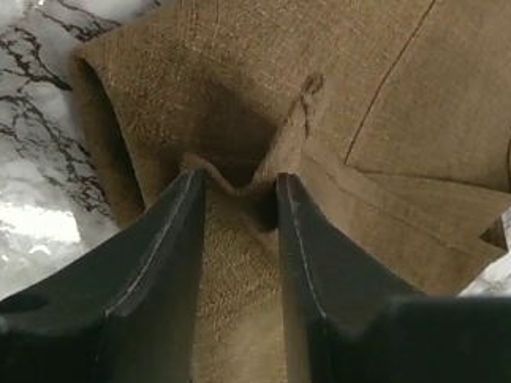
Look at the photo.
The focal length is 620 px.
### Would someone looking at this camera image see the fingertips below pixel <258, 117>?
Yes.

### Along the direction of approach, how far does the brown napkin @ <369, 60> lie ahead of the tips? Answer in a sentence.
Ignoring sideways offset, the brown napkin @ <369, 60> is ahead of the fingertips along the approach axis by 9.6 cm.

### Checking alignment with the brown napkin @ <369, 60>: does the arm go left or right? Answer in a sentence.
To grasp the brown napkin @ <369, 60>, the jaws have to slide right.

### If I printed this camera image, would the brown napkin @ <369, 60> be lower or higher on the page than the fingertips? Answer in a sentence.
In the camera image, the brown napkin @ <369, 60> appears higher than the fingertips.

